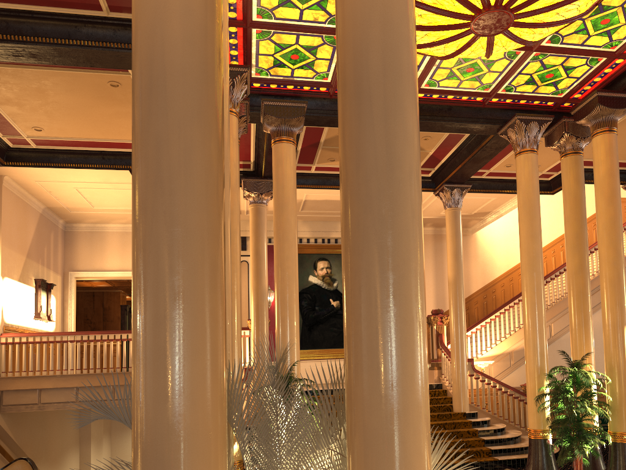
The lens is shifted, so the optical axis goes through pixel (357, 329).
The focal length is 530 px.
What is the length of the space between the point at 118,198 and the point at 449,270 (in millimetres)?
8165

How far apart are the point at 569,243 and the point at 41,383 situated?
10.6 metres

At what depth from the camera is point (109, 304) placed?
17140 mm

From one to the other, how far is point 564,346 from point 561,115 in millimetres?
6358

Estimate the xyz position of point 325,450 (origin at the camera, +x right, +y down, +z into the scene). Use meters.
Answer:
(-0.14, 0.60, 2.66)

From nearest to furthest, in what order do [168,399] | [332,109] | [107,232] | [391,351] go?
[168,399] < [391,351] < [332,109] < [107,232]

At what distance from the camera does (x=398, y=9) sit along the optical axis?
2.18m

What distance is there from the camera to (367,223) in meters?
2.12

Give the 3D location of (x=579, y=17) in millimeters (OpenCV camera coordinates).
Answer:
(2503, -3550, 6047)

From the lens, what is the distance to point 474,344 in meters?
13.0

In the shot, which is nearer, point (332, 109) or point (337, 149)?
point (332, 109)

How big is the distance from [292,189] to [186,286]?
242 inches

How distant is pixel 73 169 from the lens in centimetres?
1102

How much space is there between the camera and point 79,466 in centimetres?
1591

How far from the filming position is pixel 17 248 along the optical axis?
11.8 meters

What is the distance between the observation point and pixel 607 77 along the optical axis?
7.96 metres

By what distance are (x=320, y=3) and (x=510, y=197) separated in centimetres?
926

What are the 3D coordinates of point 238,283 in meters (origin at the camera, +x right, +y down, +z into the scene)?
(-1.50, -0.59, 6.77)

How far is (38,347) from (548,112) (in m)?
10.8

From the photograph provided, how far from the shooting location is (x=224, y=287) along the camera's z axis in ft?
6.92

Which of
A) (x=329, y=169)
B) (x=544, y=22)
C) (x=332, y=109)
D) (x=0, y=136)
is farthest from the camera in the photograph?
(x=329, y=169)

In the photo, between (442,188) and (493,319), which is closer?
(442,188)

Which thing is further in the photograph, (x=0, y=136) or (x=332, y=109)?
(x=0, y=136)
